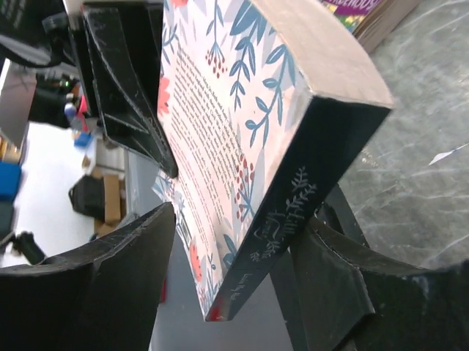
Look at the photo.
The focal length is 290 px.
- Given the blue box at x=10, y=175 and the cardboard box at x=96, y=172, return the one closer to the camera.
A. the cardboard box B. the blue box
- B
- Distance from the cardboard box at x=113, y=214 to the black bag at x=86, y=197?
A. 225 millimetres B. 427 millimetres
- A
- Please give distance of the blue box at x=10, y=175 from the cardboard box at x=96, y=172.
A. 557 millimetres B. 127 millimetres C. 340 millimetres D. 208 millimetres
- A
